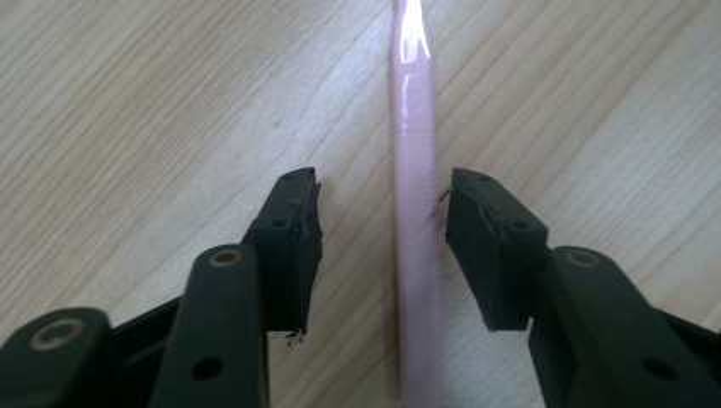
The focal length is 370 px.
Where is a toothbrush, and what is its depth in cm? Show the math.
Position in the image: (414, 138)
Edge pixels: (395, 204), (435, 203)
Size in the image = √((435 − 395)² + (204 − 203)²) = 40 px
True size ≈ 1.3 cm
Depth = focal length × true size ÷ size in the image = 370 × 1.3 ÷ 40 = 12.0 cm
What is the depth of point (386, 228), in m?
0.120
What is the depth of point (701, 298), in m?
0.123
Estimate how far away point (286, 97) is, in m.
0.117
